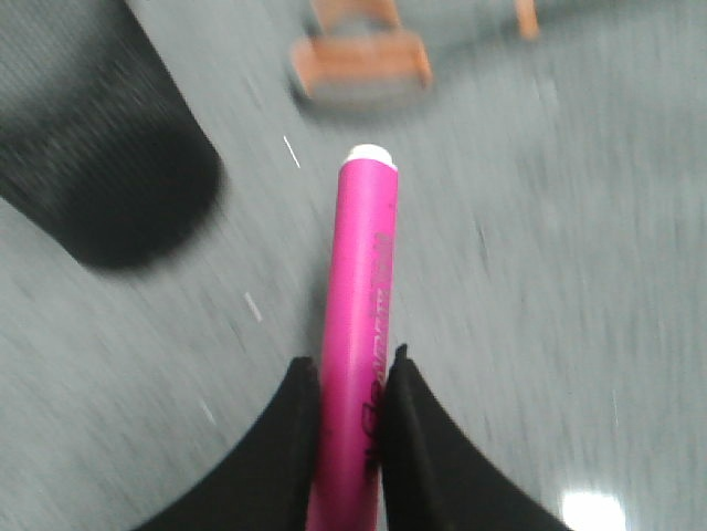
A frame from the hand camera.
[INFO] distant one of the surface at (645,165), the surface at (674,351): The surface at (645,165)
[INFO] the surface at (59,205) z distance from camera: 20.8 cm
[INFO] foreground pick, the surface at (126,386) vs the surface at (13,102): The surface at (13,102)
